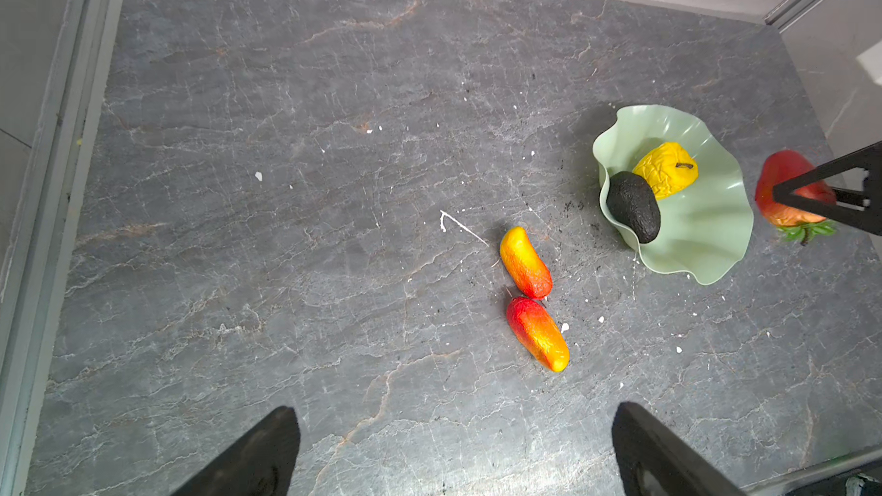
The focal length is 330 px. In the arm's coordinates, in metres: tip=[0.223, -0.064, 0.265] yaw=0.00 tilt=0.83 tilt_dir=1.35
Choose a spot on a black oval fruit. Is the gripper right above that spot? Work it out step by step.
Black oval fruit: at (631, 199)
Spot straight below the gripper: (399, 385)
Offset right in the image ≈ 0.270 m
Offset up in the image ≈ 0.197 m
Image right, in the arm's axes = (cos(yaw), sin(yaw)) = (cos(0.00), sin(0.00)) = (1.000, 0.000)
Image up, in the arm's axes = (-sin(yaw), cos(yaw)) = (0.000, 1.000)
Move = offset right × image right + offset up × image up = 0.270 × (1.000, 0.000) + 0.197 × (0.000, 1.000) = (0.270, 0.197) m
Goal = tip + move = (0.223, -0.064) + (0.270, 0.197) = (0.493, 0.133) m
Length of the move = √(0.270² + 0.197²) = 0.334 m
Lined up (within 0.02 m)? 0.334 ≥ 0.02, so no
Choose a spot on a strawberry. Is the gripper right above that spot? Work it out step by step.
Strawberry: at (797, 224)
Spot straight below the gripper: (399, 385)
Offset right in the image ≈ 0.364 m
Offset up in the image ≈ 0.136 m
Image right, in the arm's axes = (cos(yaw), sin(yaw)) = (cos(0.00), sin(0.00)) = (1.000, 0.000)
Image up, in the arm's axes = (-sin(yaw), cos(yaw)) = (0.000, 1.000)
Move = offset right × image right + offset up × image up = 0.364 × (1.000, 0.000) + 0.136 × (0.000, 1.000) = (0.364, 0.136) m
Goal = tip + move = (0.223, -0.064) + (0.364, 0.136) = (0.587, 0.072) m
Length of the move = √(0.364² + 0.136²) = 0.389 m
Lined up (within 0.02 m)? 0.389 ≥ 0.02, so no
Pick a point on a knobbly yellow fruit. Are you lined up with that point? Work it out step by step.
Knobbly yellow fruit: at (667, 167)
Spot straight below the gripper: (399, 385)
Offset right in the image ≈ 0.315 m
Offset up in the image ≈ 0.235 m
Image right, in the arm's axes = (cos(yaw), sin(yaw)) = (cos(0.00), sin(0.00)) = (1.000, 0.000)
Image up, in the arm's axes = (-sin(yaw), cos(yaw)) = (0.000, 1.000)
Move = offset right × image right + offset up × image up = 0.315 × (1.000, 0.000) + 0.235 × (0.000, 1.000) = (0.315, 0.235) m
Goal = tip + move = (0.223, -0.064) + (0.315, 0.235) = (0.538, 0.171) m
Length of the move = √(0.315² + 0.235²) = 0.393 m
Lined up (within 0.02 m)? 0.393 ≥ 0.02, so no
